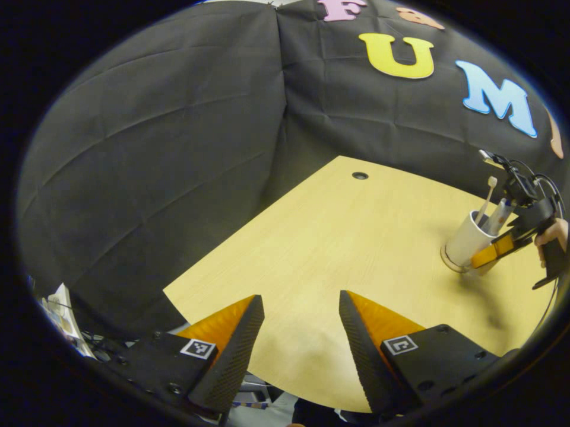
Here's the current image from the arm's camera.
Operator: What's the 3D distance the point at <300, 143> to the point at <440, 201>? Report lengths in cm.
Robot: about 83.4 cm
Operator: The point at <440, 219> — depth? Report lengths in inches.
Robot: about 16.2 in
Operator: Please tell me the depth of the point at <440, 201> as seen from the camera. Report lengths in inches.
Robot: about 19.0 in
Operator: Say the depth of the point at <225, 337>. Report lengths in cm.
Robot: about 7.8 cm
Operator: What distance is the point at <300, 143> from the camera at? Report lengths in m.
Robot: about 1.053 m
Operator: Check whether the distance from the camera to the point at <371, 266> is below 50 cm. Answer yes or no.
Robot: yes
